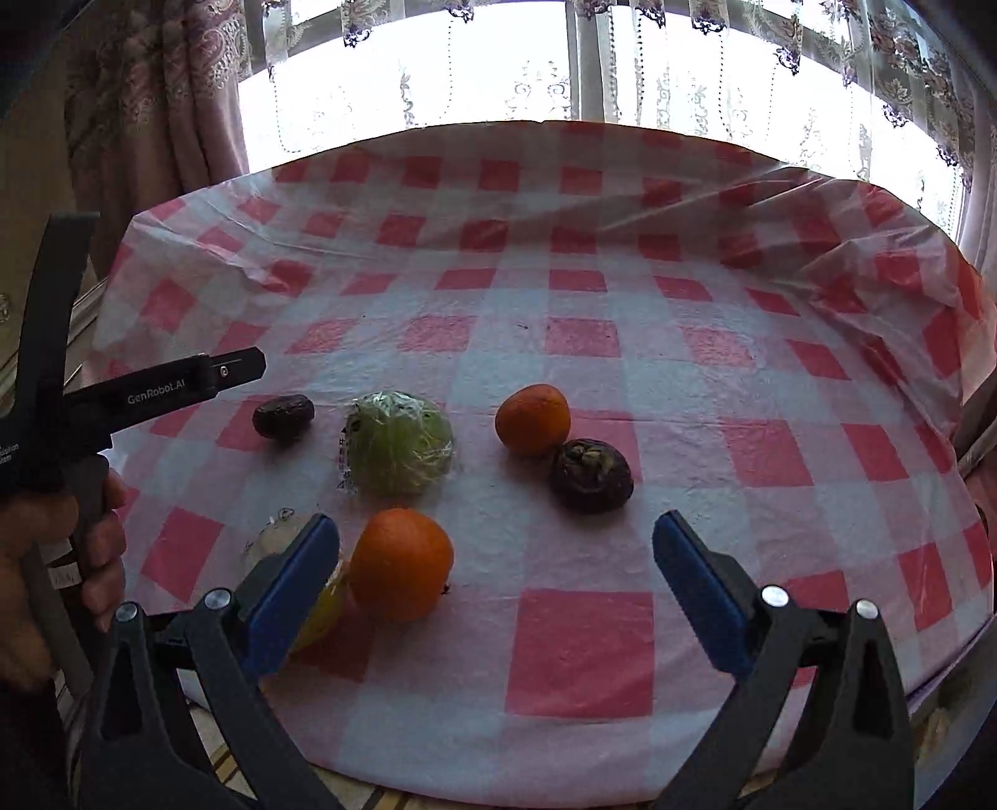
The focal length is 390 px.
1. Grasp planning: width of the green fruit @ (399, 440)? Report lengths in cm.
5
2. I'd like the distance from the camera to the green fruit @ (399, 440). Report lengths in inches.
7
